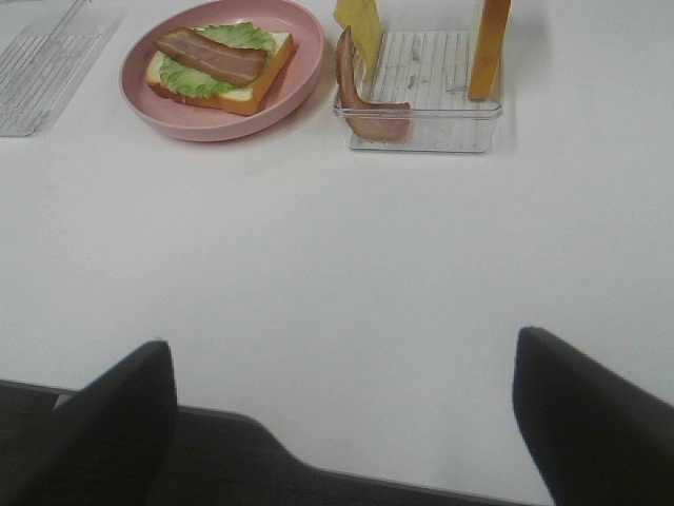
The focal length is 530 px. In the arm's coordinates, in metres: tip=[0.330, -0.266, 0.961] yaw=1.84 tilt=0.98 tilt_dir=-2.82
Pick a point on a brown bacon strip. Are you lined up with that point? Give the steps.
Brown bacon strip: pixel (373, 129)
Going straight down, the gripper lands: below the image
Gap right in the image ~ 0.021 m
Gap up in the image ~ 0.278 m
Image right, in the arm's axes = (cos(yaw), sin(yaw)) = (cos(1.84), sin(1.84)) = (-0.266, 0.964)
Image up, in the arm's axes = (-sin(yaw), cos(yaw)) = (-0.964, -0.266)
Move = gap right * image right + gap up * image up = 0.021 * (-0.266, 0.964) + 0.278 * (-0.964, -0.266) = (-0.274, -0.054) m
Target = tip + move = (0.330, -0.266) + (-0.274, -0.054) = (0.056, -0.320) m
Length of the move = sqrt((-0.274)**2 + (-0.054)**2) = 0.279 m
Lined up (within 0.02 m)? 0.279 >= 0.02, so no
